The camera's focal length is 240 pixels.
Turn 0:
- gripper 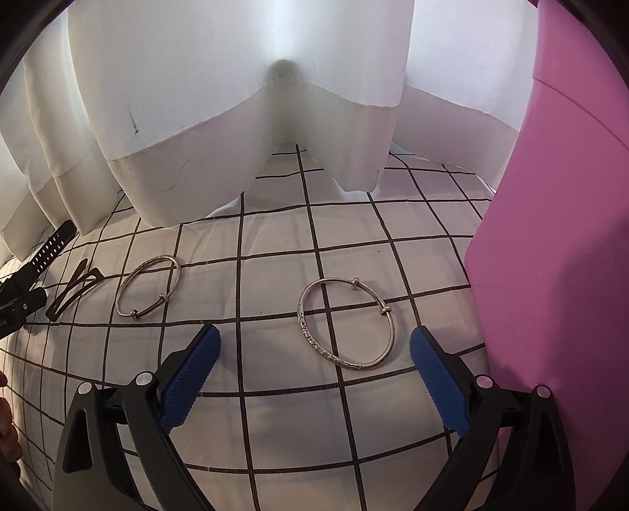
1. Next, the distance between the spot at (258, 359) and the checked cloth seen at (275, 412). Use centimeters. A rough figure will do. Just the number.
3
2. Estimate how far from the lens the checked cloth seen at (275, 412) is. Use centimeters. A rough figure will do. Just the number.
9
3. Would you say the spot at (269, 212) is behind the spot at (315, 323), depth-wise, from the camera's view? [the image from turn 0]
Yes
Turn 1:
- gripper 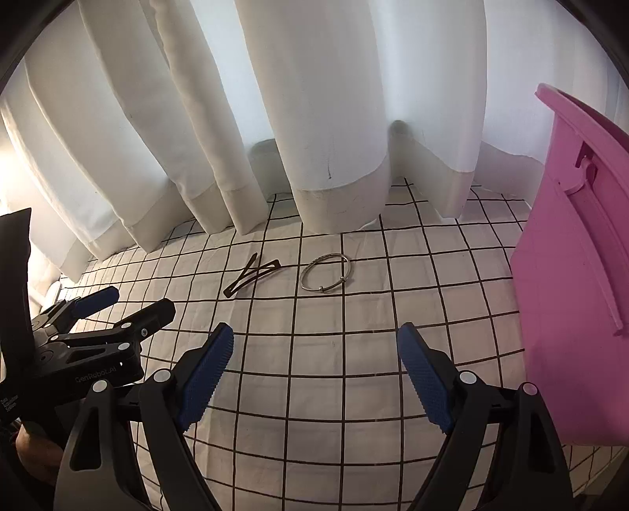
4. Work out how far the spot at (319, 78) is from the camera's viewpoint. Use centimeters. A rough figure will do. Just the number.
14
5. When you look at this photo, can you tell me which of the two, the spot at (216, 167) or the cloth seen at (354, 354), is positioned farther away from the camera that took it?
spot at (216, 167)
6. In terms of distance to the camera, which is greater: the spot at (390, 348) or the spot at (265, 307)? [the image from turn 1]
spot at (265, 307)
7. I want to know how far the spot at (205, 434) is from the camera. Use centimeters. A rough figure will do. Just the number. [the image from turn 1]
17
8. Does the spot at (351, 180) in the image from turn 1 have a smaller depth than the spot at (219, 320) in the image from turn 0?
No
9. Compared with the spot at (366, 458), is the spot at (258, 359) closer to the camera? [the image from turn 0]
No
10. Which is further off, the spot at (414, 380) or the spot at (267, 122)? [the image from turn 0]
spot at (267, 122)
